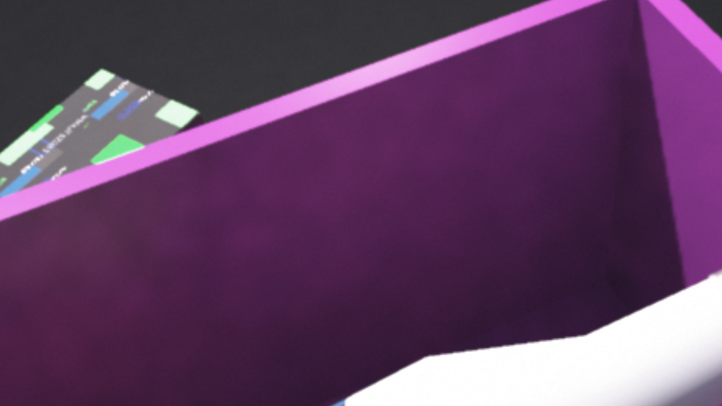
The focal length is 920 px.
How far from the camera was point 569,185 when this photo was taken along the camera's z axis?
36.4cm

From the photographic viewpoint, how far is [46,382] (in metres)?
0.329

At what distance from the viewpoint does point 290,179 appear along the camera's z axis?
0.998 feet

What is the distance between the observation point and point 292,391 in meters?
0.392

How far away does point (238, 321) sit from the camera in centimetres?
34.5

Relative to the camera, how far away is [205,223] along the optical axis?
0.997ft

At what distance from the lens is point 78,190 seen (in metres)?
0.276

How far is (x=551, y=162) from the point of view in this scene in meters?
0.349
